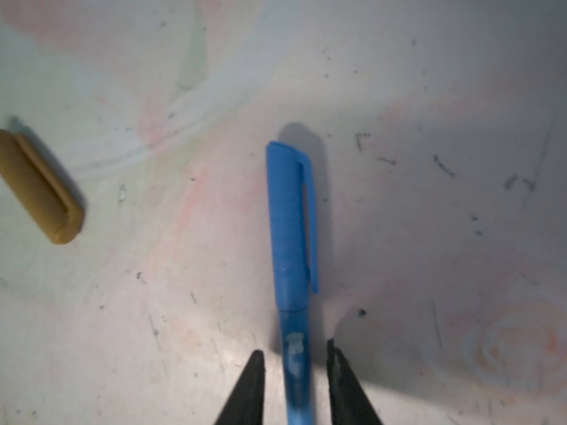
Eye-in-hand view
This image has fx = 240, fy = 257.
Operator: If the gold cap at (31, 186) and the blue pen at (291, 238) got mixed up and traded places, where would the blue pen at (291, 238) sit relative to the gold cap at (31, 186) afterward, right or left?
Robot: left
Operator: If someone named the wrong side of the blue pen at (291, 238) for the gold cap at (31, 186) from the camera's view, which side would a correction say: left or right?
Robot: left
